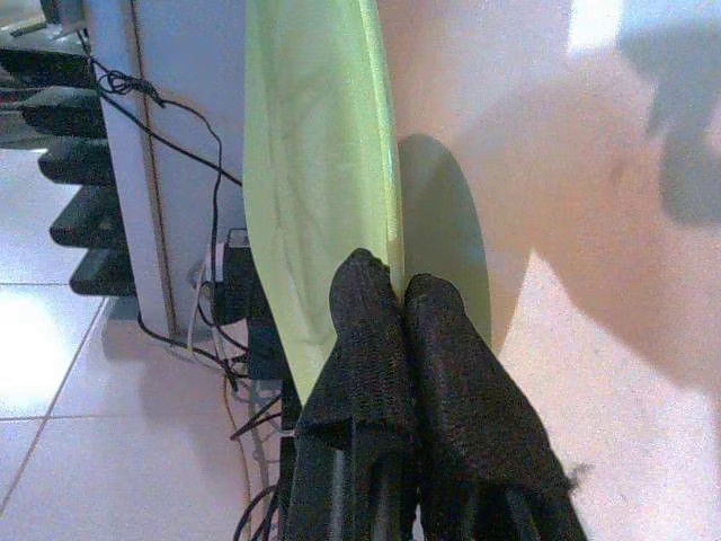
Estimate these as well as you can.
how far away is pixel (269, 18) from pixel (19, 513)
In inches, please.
~24.4 inches
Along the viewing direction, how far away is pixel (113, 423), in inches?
I'd estimate 24.8 inches.
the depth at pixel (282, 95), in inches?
Somewhere near 7.9 inches.
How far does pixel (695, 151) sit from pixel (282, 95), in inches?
The distance is about 6.5 inches.
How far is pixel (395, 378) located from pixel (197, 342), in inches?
It's about 28.7 inches.
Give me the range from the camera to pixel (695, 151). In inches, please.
About 3.1 inches.
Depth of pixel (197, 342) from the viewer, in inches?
Approximately 29.0 inches.
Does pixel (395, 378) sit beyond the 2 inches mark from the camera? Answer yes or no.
Yes
